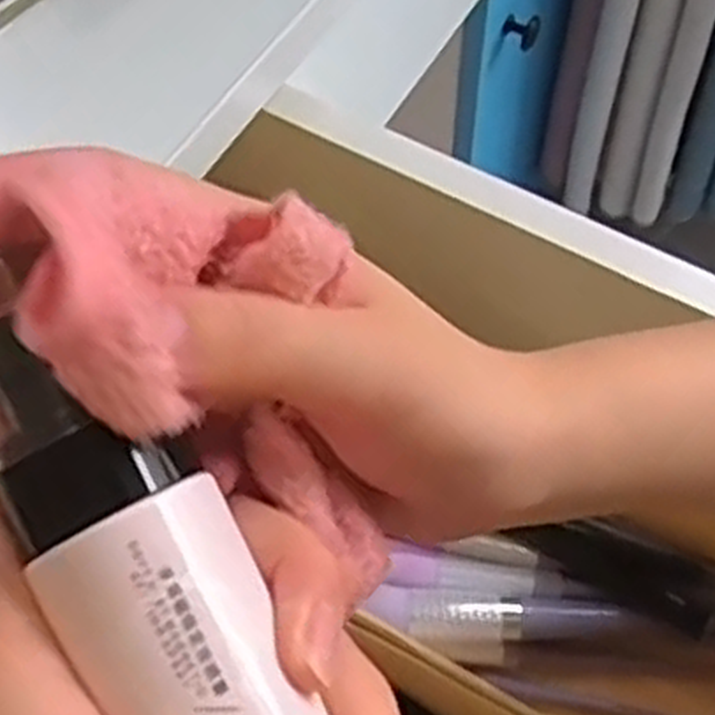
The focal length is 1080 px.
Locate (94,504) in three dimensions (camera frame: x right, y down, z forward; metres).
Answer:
(-0.043, 0.023, 0.182)

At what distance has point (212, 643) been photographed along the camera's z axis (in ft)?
0.58

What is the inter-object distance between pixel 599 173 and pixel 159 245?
0.93 meters

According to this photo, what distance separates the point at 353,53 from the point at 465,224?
24.6 cm

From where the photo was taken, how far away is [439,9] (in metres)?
0.66

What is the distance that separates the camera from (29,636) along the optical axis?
178mm

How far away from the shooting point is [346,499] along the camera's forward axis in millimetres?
219

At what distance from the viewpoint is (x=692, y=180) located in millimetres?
1036

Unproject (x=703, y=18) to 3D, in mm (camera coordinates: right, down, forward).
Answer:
(298, -291, 888)

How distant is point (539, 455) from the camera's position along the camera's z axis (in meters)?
0.23

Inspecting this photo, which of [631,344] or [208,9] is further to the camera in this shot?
[208,9]

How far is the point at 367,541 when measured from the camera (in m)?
0.22

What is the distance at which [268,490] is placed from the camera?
21.2 cm

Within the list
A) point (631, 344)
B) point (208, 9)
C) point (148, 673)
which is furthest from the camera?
point (208, 9)

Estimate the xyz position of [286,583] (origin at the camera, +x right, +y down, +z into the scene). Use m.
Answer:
(-0.012, 0.038, 0.192)

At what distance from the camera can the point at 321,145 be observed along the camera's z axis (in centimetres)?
44.5

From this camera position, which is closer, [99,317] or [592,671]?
[99,317]

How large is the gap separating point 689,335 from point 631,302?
149mm

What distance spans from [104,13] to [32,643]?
0.31m

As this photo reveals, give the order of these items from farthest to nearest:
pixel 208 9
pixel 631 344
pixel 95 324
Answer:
pixel 208 9, pixel 631 344, pixel 95 324

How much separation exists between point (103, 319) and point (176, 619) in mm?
53

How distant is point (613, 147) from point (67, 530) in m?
0.93

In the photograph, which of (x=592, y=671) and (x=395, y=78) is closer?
(x=592, y=671)
